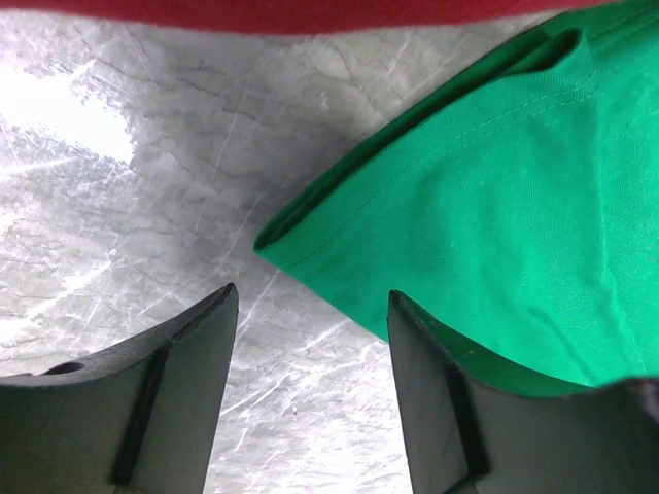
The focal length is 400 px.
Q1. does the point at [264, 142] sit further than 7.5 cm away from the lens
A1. yes

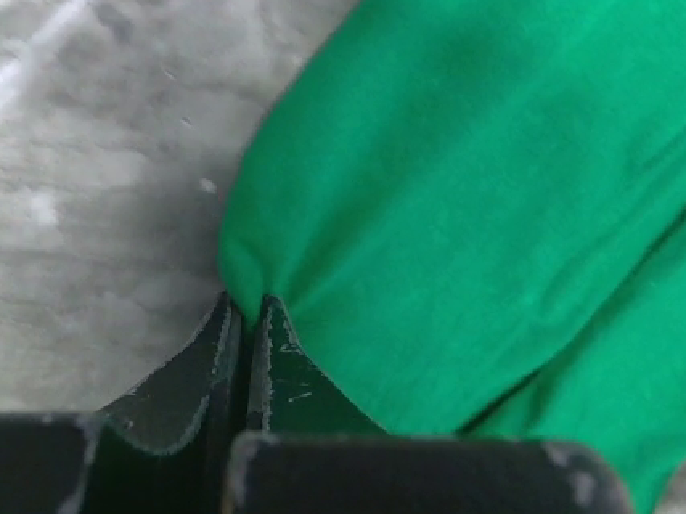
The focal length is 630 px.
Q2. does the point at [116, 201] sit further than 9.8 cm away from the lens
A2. yes

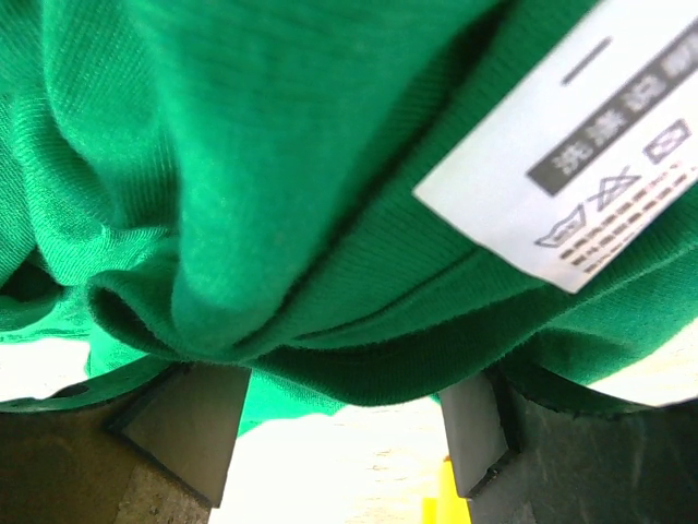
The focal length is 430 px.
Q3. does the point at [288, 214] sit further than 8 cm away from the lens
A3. no

